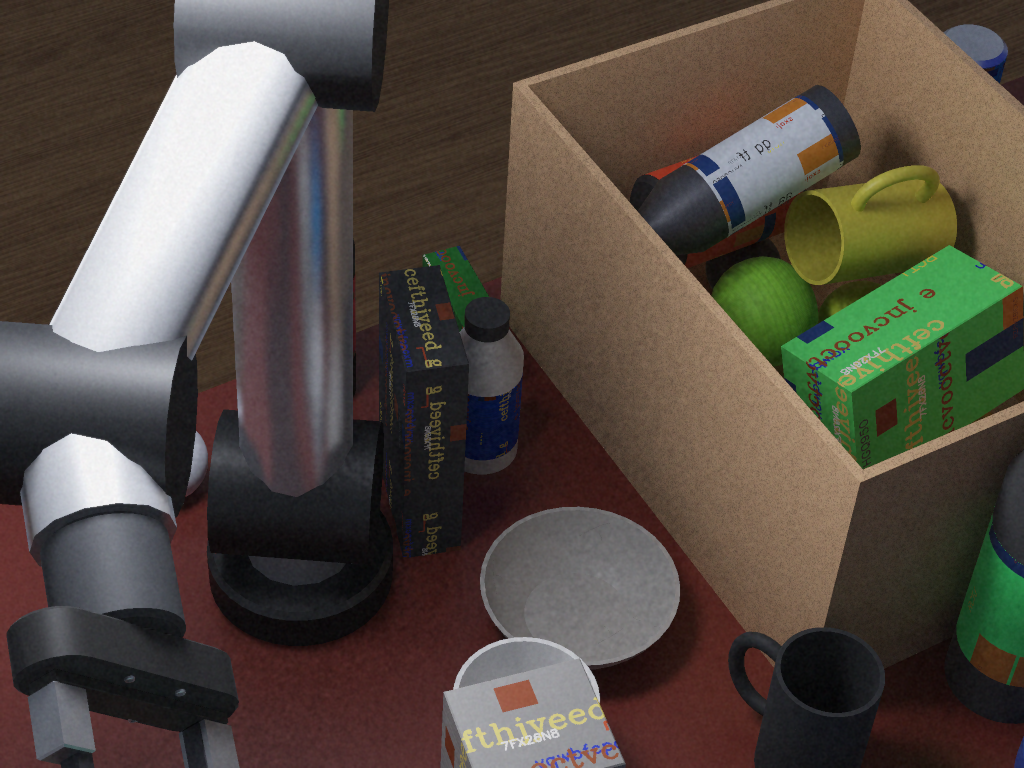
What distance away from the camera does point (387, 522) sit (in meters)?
1.42

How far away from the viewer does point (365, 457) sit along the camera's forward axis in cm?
131.9

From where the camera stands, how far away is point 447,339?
52.20 inches

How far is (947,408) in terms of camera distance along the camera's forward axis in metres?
1.46

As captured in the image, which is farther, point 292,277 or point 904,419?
point 904,419

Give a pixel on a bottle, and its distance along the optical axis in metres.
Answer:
[752,172], 1.455 metres

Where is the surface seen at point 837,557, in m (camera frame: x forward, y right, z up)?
(1.264, 0.193, -0.103)

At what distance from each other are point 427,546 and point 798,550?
0.27 m

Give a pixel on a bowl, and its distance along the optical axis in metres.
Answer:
(581, 583), 1.426 metres

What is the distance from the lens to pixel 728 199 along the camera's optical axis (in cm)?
145.1

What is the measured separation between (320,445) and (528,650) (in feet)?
0.58

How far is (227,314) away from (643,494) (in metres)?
1.17

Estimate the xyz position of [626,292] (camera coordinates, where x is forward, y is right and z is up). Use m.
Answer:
(1.397, 0.075, 0.060)

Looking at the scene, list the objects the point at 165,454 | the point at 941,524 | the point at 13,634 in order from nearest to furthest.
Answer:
the point at 13,634
the point at 165,454
the point at 941,524

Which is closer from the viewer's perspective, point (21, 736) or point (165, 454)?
point (165, 454)

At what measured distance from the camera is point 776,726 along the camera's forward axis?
1.28 metres

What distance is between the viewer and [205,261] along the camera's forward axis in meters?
1.07

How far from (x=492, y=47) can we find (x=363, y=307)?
538 mm

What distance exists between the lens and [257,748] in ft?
4.36
